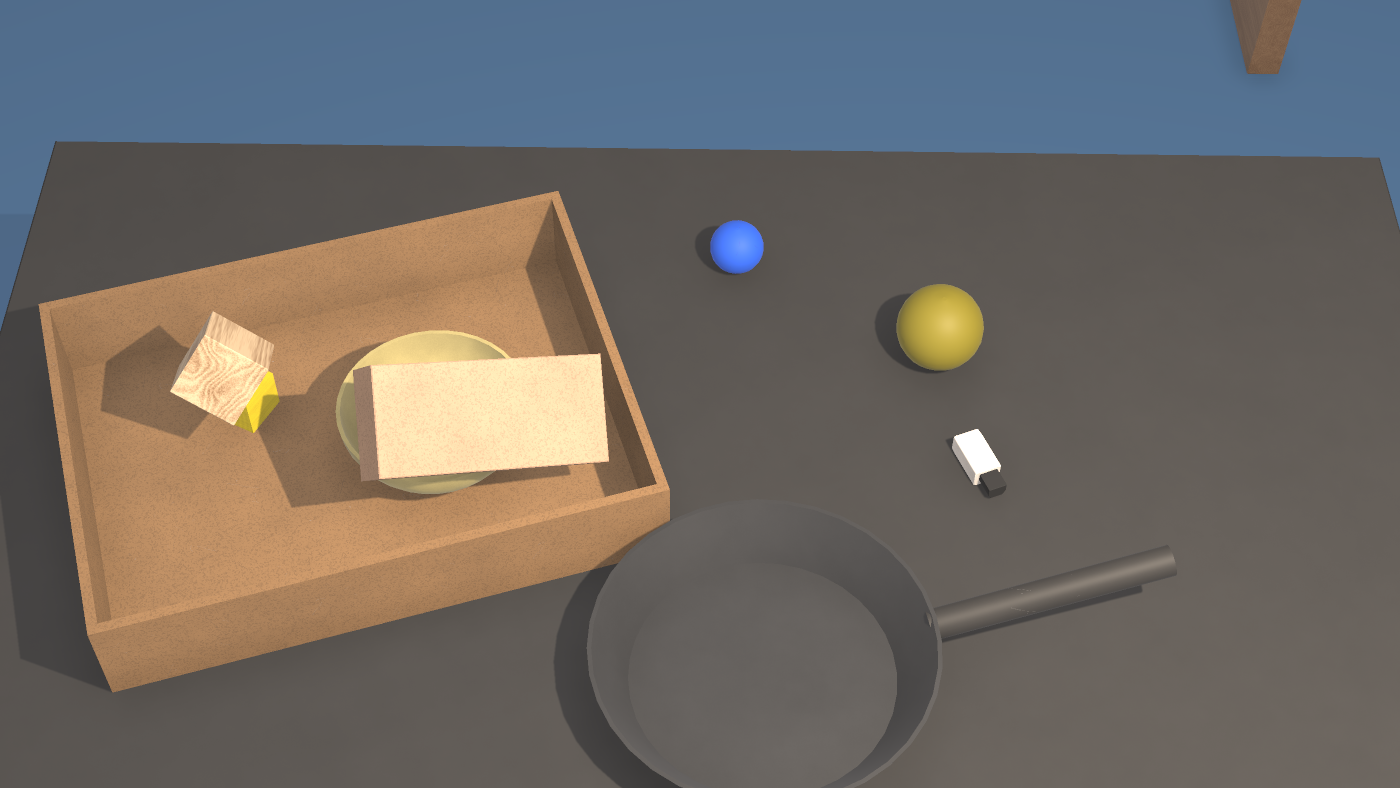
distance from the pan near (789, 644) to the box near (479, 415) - 0.27 meters
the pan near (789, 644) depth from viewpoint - 1.41 meters
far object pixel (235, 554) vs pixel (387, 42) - pixel (387, 42)
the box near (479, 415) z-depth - 1.39 meters
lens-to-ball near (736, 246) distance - 1.59 meters
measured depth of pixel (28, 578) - 1.44 meters
